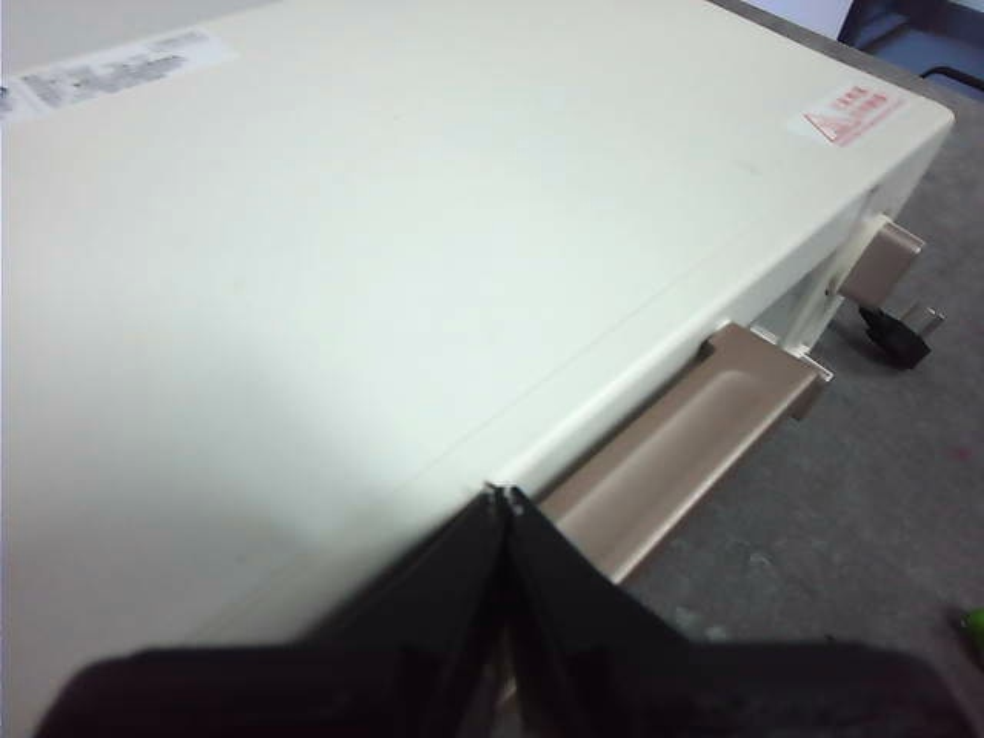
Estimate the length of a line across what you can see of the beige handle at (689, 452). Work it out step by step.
Physical size ≈ 2.3 cm
Edges: (647, 410), (717, 479)
Size in the image = √((717 − 647)² + (479 − 410)²) = 98 px
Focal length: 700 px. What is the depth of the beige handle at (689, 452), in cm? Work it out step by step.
Depth = focal length × physical size ÷ size in the image = 700 × 2.3 ÷ 98 = 16.4 cm
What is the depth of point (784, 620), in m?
0.340
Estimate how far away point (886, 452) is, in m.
0.412
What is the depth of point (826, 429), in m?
0.420
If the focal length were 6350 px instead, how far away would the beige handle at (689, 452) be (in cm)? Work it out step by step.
Depth = focal length × physical size ÷ size in the image = 6350 × 2.3 ÷ 98 = 149.0 cm
